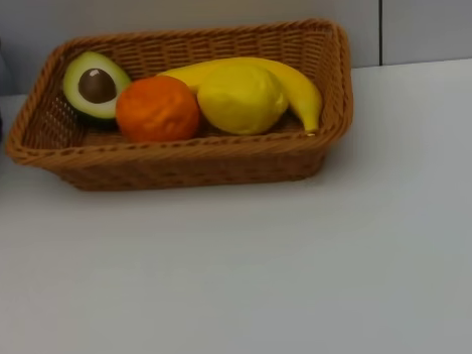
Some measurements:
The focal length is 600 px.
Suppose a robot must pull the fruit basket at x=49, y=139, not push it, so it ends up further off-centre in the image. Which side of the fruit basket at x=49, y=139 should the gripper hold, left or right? left
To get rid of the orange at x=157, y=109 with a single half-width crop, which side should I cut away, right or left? left
